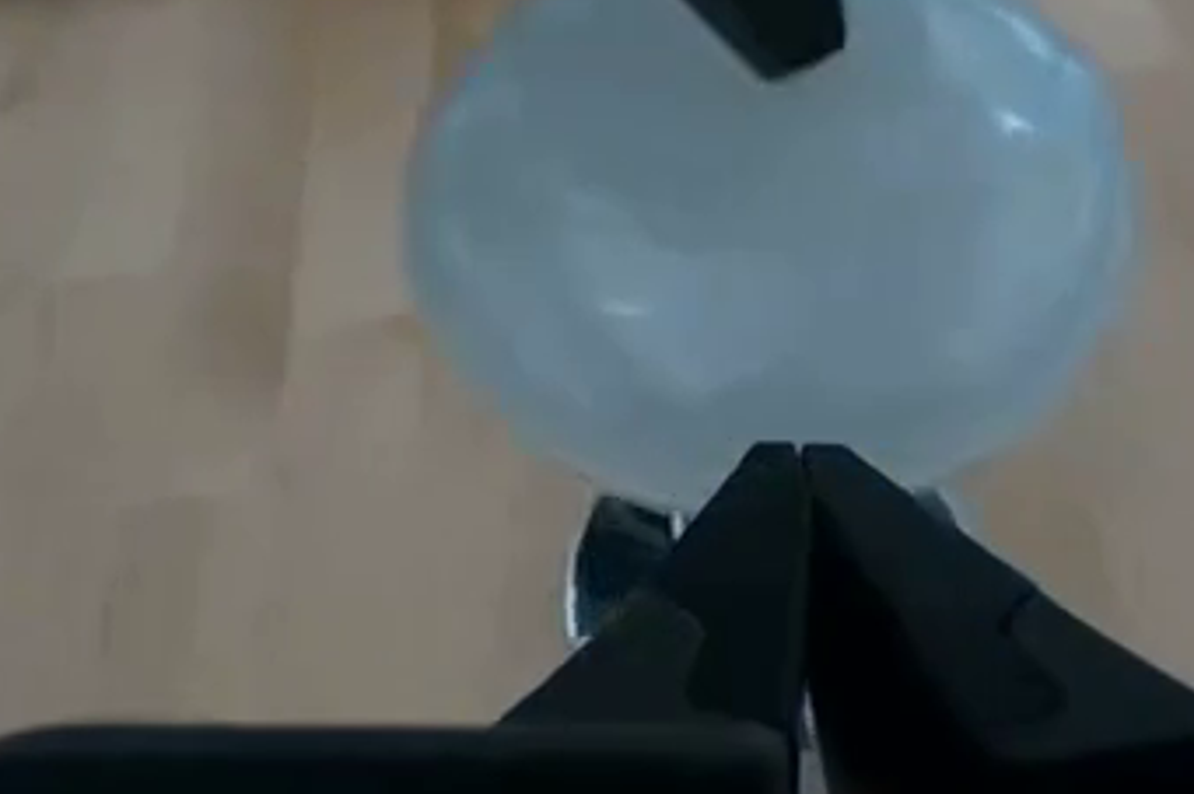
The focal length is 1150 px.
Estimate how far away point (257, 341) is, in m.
0.352
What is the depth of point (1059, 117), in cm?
14.2
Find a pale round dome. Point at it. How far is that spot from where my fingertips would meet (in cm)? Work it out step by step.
Where the fingertips would meet: at (796, 486), depth ~ 10.9 cm
Pale round dome: at (740, 257), depth ~ 14.1 cm
Ahead = object depth - fingertip depth = 14.1 - 10.9 = 3.2 cm
Right of the fingertips ~ -0.4 cm
Down from the fingertips ~ -2.3 cm
Total distance = sqrt(ahead**2 + right**2 + down**2) = sqrt(3.2**2 + (-0.4)**2 + (-2.3)**2) = 4.0 cm
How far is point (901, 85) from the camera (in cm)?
14.3
